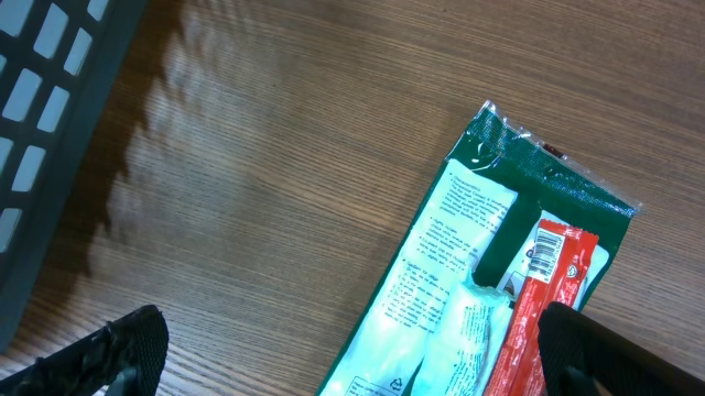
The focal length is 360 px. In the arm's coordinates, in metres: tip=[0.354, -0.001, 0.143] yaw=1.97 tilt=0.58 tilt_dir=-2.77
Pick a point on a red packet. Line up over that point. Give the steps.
Red packet: at (566, 243)
Going straight down, the gripper lands at: (346, 273)
Offset right in the picture ≈ 0.147 m
Offset up in the picture ≈ 0.023 m
Picture right, in the arm's axes = (cos(yaw), sin(yaw)) = (cos(1.97), sin(1.97)) = (-0.389, 0.921)
Picture up, in the arm's axes = (-sin(yaw), cos(yaw)) = (-0.921, -0.389)
Move = offset right * picture right + offset up * picture up = 0.147 * (-0.389, 0.921) + 0.023 * (-0.921, -0.389) = (-0.078, 0.126) m
Goal = tip + move = (0.354, -0.001) + (-0.078, 0.126) = (0.276, 0.125) m
Length of the move = sqrt((-0.078)^2 + 0.126^2) = 0.148 m
Lined up already (within 0.02 m)? 0.148 >= 0.02, so no
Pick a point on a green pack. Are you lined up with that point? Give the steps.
Green pack: at (508, 182)
Going straight down, the gripper lands at: (346, 273)
Offset right in the picture ≈ 0.112 m
Offset up in the picture ≈ 0.065 m
Picture right, in the arm's axes = (cos(yaw), sin(yaw)) = (cos(1.97), sin(1.97)) = (-0.389, 0.921)
Picture up, in the arm's axes = (-sin(yaw), cos(yaw)) = (-0.921, -0.389)
Move = offset right * picture right + offset up * picture up = 0.112 * (-0.389, 0.921) + 0.065 * (-0.921, -0.389) = (-0.103, 0.078) m
Goal = tip + move = (0.354, -0.001) + (-0.103, 0.078) = (0.251, 0.077) m
Length of the move = sqrt((-0.103)^2 + 0.078^2) = 0.129 m
Lined up (within 0.02 m)? 0.129 >= 0.02, so no
